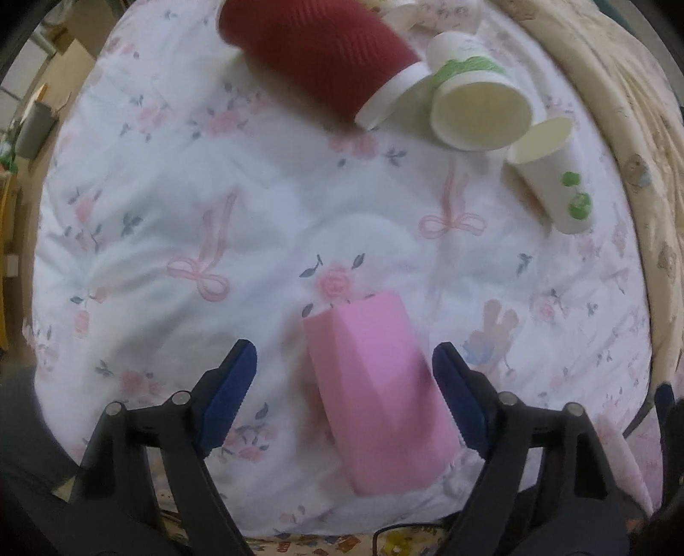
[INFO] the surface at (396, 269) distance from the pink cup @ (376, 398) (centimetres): 8.3
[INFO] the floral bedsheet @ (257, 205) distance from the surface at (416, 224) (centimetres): 9.9
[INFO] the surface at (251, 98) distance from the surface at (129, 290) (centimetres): 15.3
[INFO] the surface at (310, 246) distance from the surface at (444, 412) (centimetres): 11.6
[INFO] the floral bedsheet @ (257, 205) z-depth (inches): 5.8
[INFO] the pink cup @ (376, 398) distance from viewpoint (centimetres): 10.1
